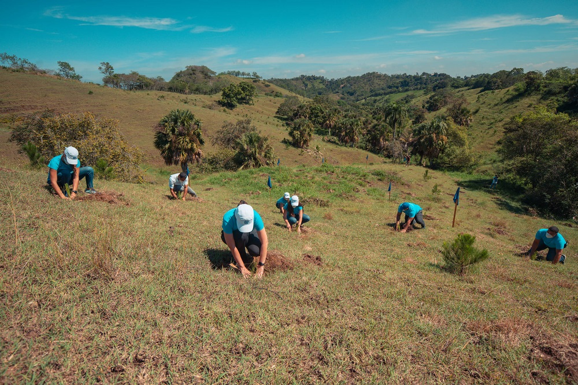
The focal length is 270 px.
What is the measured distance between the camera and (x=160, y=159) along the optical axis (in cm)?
3666

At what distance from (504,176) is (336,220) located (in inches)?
1117

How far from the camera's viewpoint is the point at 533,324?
150 inches

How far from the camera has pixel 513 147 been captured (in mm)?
28375

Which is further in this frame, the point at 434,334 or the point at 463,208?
the point at 463,208

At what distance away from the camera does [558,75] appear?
6788 cm

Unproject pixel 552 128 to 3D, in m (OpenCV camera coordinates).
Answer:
(25.37, -6.14, 25.98)

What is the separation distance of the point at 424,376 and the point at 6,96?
7429 cm

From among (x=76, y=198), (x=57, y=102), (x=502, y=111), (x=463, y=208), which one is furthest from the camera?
(x=502, y=111)

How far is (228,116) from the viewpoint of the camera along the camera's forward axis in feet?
206

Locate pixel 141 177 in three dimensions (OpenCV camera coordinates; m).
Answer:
(-10.00, -1.04, 18.30)

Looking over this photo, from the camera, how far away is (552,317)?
4184mm

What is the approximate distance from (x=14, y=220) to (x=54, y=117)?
71.6 feet

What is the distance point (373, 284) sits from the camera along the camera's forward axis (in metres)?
5.13

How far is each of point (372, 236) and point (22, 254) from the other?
9.57m

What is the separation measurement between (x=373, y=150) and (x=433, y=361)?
209ft

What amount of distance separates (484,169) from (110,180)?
43327 millimetres

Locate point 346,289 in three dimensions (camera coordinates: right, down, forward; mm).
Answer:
(1006, 1693, 4727)

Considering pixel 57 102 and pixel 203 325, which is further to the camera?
pixel 57 102

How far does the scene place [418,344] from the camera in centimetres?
334

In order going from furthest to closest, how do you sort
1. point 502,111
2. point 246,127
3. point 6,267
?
point 502,111 > point 246,127 > point 6,267

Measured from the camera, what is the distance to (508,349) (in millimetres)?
3270

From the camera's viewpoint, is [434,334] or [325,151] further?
[325,151]
